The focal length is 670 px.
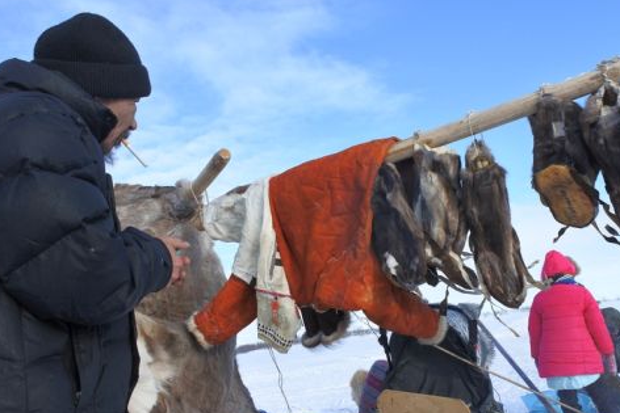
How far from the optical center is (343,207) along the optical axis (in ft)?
12.4

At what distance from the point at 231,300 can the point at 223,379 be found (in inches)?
29.1

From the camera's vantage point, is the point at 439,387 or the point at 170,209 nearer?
the point at 439,387

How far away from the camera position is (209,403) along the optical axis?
4.60 m

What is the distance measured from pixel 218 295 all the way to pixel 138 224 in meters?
0.97

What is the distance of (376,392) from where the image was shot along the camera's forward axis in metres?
4.93

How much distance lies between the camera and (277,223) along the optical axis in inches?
162

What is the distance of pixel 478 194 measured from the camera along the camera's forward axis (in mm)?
3399

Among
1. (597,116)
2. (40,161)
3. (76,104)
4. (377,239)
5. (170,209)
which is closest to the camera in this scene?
(40,161)

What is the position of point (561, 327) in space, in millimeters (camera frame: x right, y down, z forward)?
(2474, 1189, 6427)

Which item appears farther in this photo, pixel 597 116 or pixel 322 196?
pixel 322 196

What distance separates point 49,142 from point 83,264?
0.29 m

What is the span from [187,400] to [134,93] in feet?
9.47

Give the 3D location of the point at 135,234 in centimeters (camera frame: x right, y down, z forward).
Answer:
(-47, 8, 183)

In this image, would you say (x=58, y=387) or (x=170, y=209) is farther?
(x=170, y=209)

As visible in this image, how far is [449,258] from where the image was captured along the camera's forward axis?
3453 millimetres

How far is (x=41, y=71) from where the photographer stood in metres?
1.79

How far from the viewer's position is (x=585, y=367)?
6.24 m

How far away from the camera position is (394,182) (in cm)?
358

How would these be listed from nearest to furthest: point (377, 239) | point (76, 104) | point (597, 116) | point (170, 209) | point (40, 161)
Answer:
1. point (40, 161)
2. point (76, 104)
3. point (597, 116)
4. point (377, 239)
5. point (170, 209)

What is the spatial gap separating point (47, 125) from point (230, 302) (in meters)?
2.94

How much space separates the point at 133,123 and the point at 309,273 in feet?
6.10

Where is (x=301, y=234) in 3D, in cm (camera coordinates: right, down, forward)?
(-5, 17, 400)
